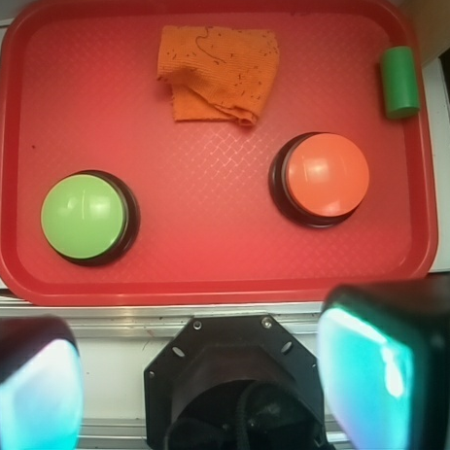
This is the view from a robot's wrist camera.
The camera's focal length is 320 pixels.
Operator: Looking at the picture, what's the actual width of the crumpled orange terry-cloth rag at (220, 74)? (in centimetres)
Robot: Best guess: 10.0 cm.
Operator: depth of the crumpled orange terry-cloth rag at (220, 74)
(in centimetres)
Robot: 27.6 cm.
